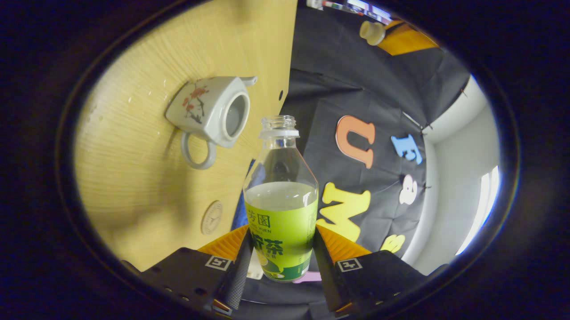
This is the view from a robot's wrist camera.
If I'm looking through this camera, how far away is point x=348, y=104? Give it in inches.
About 33.8 inches.
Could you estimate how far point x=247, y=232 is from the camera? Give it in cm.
Maybe 11.8 centimeters.
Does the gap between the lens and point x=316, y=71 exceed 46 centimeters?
yep
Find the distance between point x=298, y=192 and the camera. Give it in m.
The camera is 0.097 meters from point x=298, y=192.
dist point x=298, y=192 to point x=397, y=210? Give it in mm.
Around 1114 millimeters, point to point.
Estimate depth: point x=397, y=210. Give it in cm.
Estimated at 75.8 centimeters.
